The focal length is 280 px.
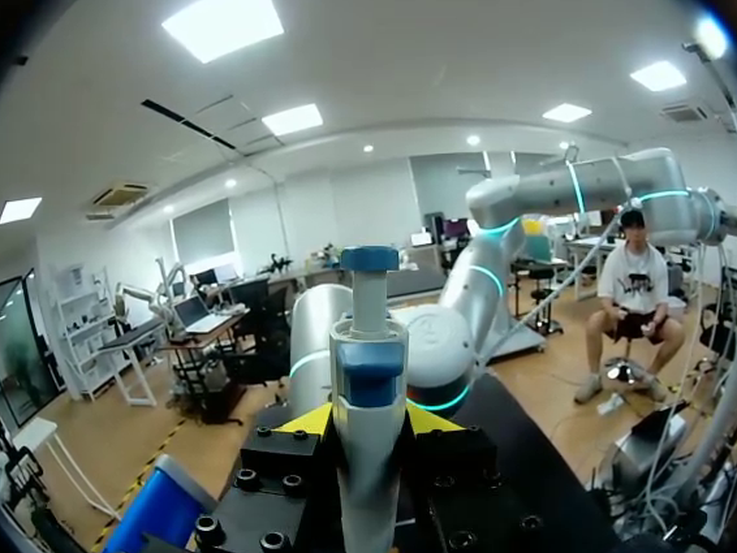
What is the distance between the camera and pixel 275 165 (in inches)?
159.40

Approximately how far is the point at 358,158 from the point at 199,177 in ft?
8.999

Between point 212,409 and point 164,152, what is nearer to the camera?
point 212,409

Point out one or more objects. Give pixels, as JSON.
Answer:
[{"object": "pipette", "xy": [367, 394]}]

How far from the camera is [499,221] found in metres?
0.515

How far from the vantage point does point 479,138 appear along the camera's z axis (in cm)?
407.1

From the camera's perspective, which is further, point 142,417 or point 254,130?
point 254,130

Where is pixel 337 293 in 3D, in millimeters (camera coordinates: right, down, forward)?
(-37, 20, 332)

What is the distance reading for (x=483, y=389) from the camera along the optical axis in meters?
0.638

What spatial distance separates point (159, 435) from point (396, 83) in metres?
3.922

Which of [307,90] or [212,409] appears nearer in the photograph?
[212,409]

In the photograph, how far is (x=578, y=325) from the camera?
2.258 meters

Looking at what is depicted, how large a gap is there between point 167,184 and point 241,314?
2813 mm

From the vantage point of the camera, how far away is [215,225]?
5.170 m

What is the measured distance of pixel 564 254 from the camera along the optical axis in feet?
11.482

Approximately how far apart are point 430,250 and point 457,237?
1.974 ft

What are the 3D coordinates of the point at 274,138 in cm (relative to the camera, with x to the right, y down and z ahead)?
(-119.8, -180.7, 311.3)

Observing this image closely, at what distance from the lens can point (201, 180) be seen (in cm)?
339.7
